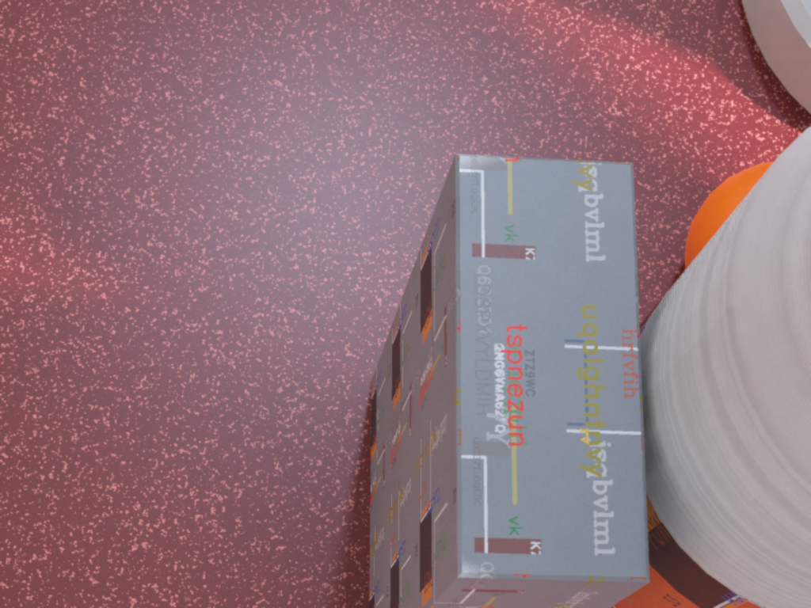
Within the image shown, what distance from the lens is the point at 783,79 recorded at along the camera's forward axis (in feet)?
1.889

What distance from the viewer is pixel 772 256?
297 millimetres

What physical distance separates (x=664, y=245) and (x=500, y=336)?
21.6cm

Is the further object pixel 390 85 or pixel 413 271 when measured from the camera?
pixel 390 85

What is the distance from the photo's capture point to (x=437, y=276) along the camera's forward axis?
38.7 centimetres

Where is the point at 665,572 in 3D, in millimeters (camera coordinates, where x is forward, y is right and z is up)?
(386, 58, -60)

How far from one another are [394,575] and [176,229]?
5.81 inches

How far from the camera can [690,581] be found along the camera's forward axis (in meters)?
0.378

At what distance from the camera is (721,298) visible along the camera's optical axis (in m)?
0.311

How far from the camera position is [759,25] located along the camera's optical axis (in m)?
0.575

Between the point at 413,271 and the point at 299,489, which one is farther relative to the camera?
the point at 299,489

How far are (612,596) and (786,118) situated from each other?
26.4 cm

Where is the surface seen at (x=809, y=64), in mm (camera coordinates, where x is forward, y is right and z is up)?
(557, 129, 77)

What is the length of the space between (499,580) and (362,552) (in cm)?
17.8

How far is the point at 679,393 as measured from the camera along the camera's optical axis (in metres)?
0.336

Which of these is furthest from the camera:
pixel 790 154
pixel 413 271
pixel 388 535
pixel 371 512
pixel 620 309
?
pixel 371 512

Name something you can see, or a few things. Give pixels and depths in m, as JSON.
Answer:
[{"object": "box", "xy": [514, 397], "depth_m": 0.351}]

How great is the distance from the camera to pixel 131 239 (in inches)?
21.18
